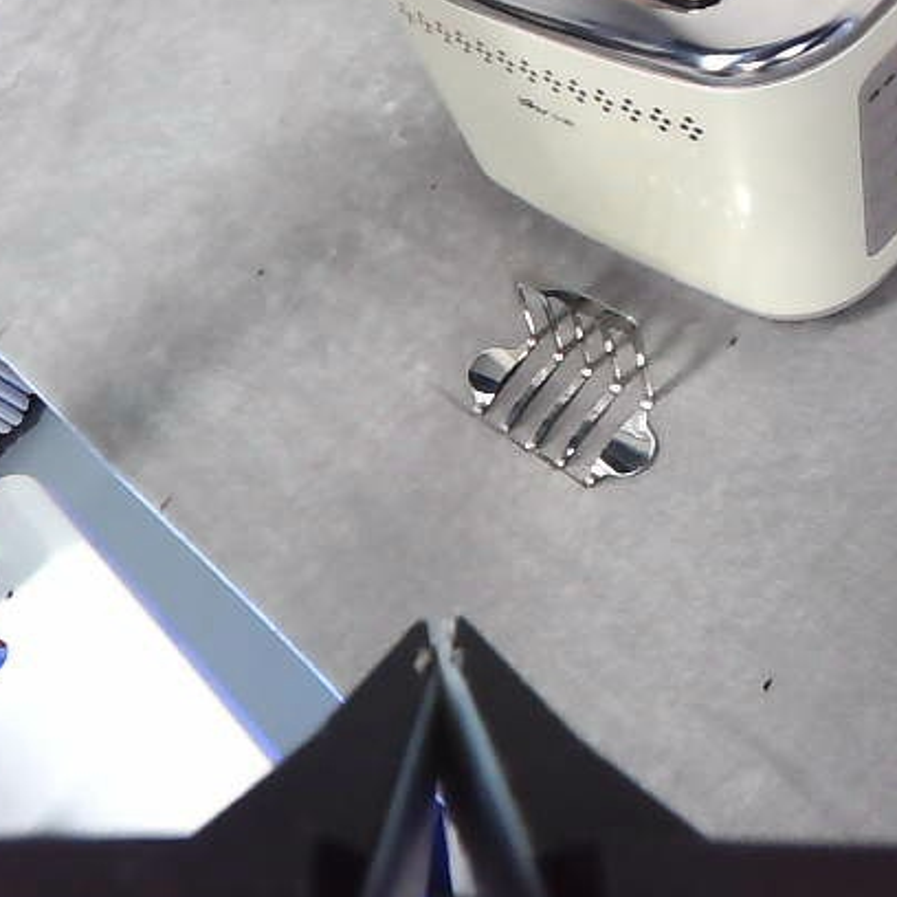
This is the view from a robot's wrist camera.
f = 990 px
Out of the rack at (568, 385) and the toaster at (711, 84), the TCP is closer to the toaster.
